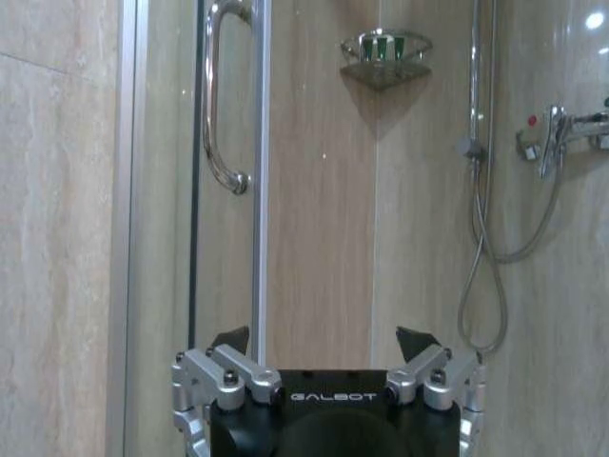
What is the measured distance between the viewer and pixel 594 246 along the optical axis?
70.1 centimetres

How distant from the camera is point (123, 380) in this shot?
61.5 cm

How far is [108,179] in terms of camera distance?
2.040ft

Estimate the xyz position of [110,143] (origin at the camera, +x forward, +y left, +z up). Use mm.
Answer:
(624, 397, 141)

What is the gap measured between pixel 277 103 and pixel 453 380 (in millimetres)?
827

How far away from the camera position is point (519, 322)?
2.628 ft

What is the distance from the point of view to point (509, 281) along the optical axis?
2.696ft

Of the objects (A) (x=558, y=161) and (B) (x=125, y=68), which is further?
(A) (x=558, y=161)

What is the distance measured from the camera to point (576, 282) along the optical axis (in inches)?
28.39

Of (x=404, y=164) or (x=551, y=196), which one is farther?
(x=404, y=164)

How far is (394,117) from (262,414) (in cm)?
111.1

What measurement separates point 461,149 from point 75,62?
35.31 inches

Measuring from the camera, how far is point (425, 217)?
1.009 metres

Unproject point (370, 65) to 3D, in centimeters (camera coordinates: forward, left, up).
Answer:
(104.1, -21.6, 43.1)

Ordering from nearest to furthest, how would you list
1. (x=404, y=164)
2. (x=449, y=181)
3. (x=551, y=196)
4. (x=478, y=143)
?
1. (x=551, y=196)
2. (x=478, y=143)
3. (x=449, y=181)
4. (x=404, y=164)

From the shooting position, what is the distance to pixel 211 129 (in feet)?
1.043

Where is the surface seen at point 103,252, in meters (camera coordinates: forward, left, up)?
(0.616, 0.407, -0.025)

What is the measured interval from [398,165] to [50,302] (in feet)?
3.264

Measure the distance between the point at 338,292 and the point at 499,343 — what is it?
474mm

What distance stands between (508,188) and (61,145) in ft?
3.409

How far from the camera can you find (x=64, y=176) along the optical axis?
0.579 metres

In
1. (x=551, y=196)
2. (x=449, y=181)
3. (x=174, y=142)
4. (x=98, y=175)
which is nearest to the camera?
(x=98, y=175)

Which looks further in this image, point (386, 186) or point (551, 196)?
point (386, 186)
